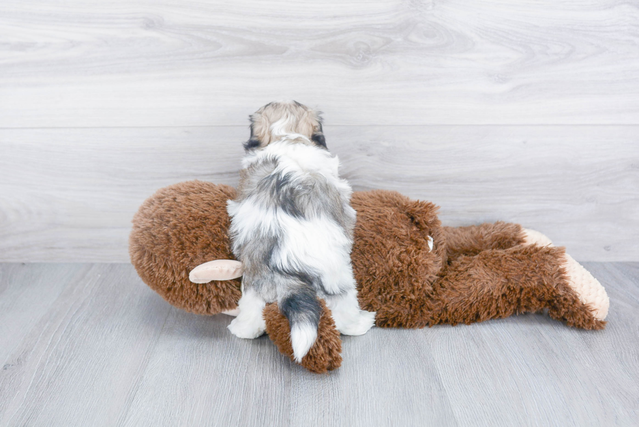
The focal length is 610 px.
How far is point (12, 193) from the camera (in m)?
0.871
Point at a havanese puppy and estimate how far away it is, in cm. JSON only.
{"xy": [294, 228], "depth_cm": 66.1}
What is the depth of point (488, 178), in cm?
85.8
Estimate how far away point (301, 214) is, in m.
0.669
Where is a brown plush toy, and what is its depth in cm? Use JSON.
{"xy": [380, 262], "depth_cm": 72.9}
